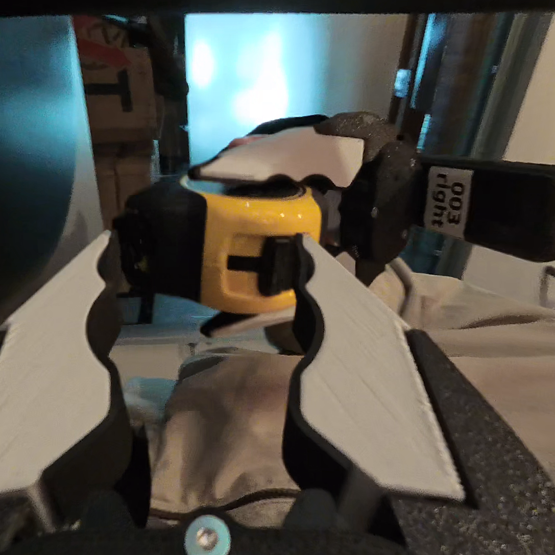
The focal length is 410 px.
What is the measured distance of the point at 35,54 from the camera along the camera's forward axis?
162mm

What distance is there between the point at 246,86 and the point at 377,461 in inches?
112.82

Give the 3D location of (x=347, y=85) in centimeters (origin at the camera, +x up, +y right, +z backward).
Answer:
(127.6, 42.7, -282.7)

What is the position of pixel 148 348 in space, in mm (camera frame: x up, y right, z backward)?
(-433, -802, -2409)

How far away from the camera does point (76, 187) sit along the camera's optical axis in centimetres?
33.1

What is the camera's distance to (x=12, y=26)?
0.14 metres

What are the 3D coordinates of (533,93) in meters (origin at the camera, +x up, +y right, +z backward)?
(0.816, 1.095, -2.023)

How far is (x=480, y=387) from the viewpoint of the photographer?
33.9cm

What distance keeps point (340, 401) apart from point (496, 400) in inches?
11.80

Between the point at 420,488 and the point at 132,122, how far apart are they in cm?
210.2

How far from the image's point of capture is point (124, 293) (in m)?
3.34

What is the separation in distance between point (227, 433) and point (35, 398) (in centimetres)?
24.9

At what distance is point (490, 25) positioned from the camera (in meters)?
2.50

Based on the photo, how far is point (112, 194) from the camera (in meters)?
1.96

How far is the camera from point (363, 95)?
2.90 meters

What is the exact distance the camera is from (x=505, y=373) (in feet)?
1.16

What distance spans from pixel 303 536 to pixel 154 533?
0.063 feet
